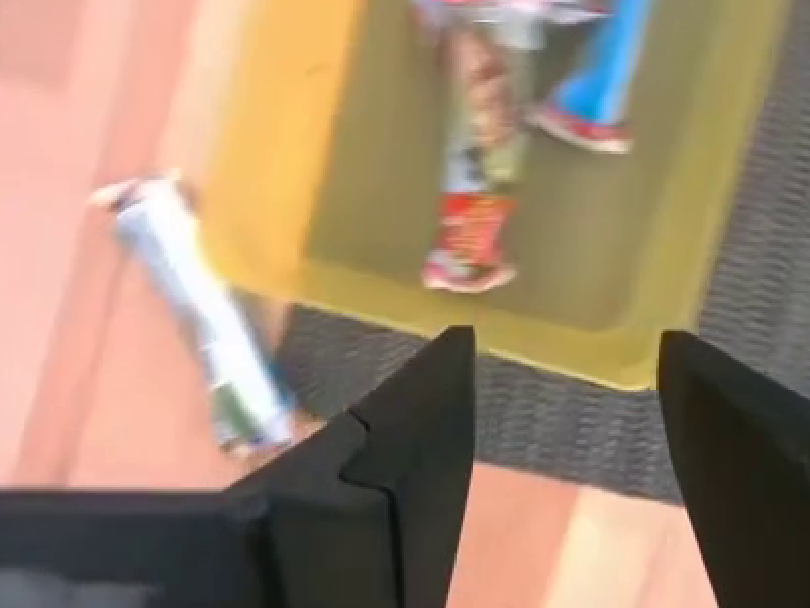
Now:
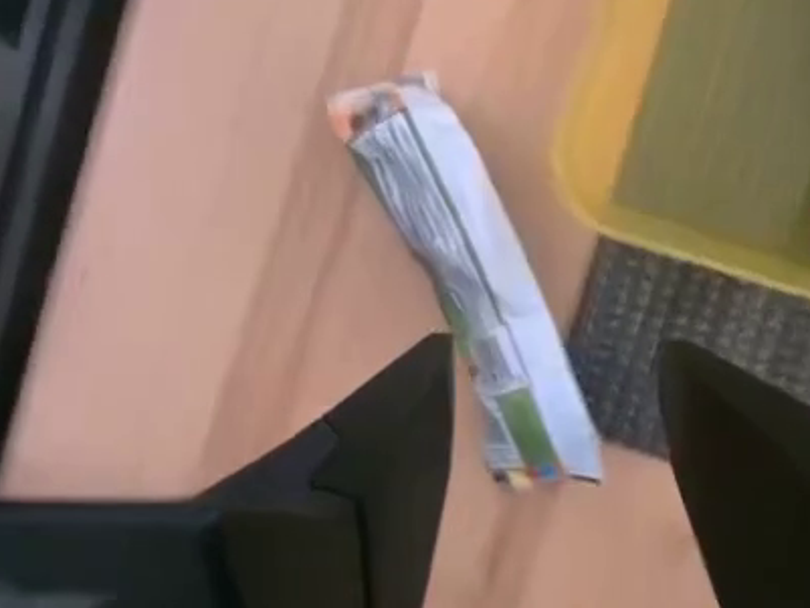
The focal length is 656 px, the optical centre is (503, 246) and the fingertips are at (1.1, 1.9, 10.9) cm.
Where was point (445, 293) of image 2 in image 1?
[185, 334]
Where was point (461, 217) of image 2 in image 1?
[189, 274]
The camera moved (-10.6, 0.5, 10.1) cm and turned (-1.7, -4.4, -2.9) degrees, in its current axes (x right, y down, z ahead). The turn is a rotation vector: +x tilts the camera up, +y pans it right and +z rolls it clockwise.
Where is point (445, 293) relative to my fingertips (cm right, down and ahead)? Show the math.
Match in image 1: (185, 334)
Lens distortion: small
Without the rotation = (185, 334) rotated by (1.7, 4.4, 2.9) degrees = (243, 297)
Parallax in x = 243 − 445 = -202 px
Pixels from centre = 243 − 503 = -260 px
Depth = (focal length × move right − pixels from centre × move ahead) ÷ parallax = (656 × (-10.6) − (-260) × 10.1) ÷ (-202) = (-6953.6 − (-2626)) ÷ (-202) = -4327.6 ÷ (-202) = 21.4 cm
Right of the camera = (x − centre x) × depth ÷ focal length = (445 − 503) × 21.4 ÷ 656 = -1.9 cm
Down from the camera = (y − centre y) × depth ÷ focal length = (293 − 246) × 21.4 ÷ 656 = 1.5 cm
Offset = (right, down, depth) − fingertips = (-1.9, 1.5, 21.4) − (1.1, 1.9, 10.9) = (-3.0, -0.4, 10.5) cm
Would the fingertips close on that exact spot? no
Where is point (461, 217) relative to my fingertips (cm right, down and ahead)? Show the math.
Match in image 1: (189, 274)
Lens distortion: small
Without the rotation = (189, 274) rotated by (1.7, 4.4, 2.9) degrees = (248, 240)
Parallax in x = 248 − 461 = -213 px
Pixels from centre = 248 − 503 = -255 px
Depth = (focal length × move right − pixels from centre × move ahead) ÷ parallax = (656 × (-10.6) − (-255) × 10.1) ÷ (-213) = (-6953.6 − (-2575.5)) ÷ (-213) = -4378.1 ÷ (-213) = 20.6 cm
Right of the camera = (x − centre x) × depth ÷ focal length = (461 − 503) × 20.6 ÷ 656 = -1.3 cm
Down from the camera = (y − centre y) × depth ÷ focal length = (217 − 246) × 20.6 ÷ 656 = -0.9 cm
Offset = (right, down, depth) − fingertips = (-1.3, -0.9, 20.6) − (1.1, 1.9, 10.9) = (-2.4, -2.8, 9.7) cm
Would the fingertips close on that exact spot? no
